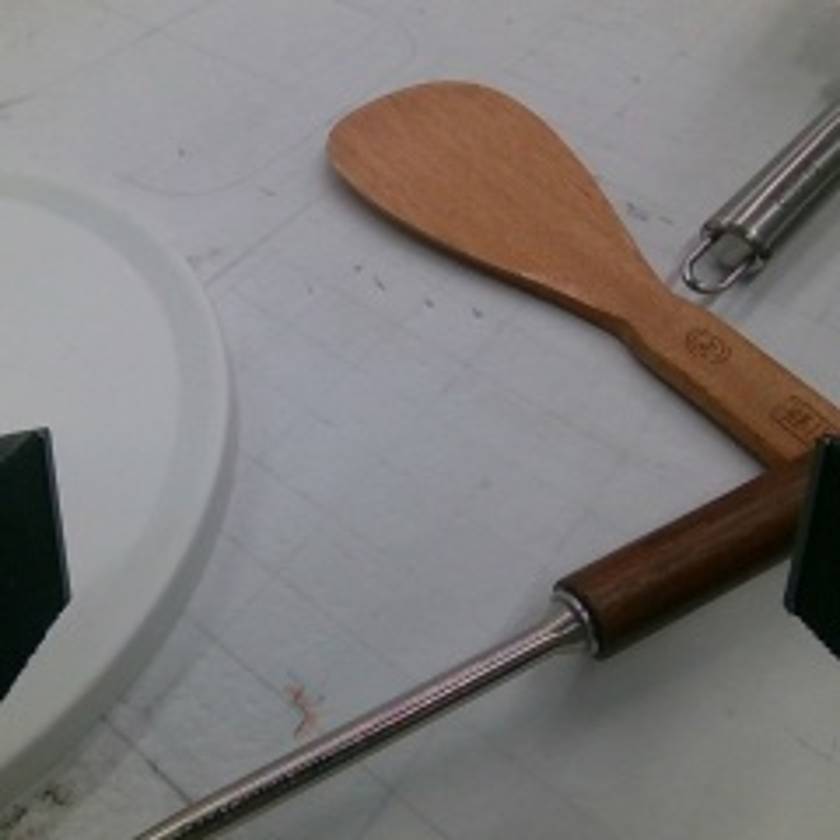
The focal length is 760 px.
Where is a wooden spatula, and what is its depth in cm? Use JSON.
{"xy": [446, 152], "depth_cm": 25.6}
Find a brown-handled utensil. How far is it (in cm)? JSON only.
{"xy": [673, 568], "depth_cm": 14.9}
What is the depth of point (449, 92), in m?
0.27
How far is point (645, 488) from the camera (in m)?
0.19
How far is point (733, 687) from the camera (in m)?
0.16
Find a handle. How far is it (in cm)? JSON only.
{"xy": [754, 218], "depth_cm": 22.7}
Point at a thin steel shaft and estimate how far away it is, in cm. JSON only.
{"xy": [558, 635], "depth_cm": 14.5}
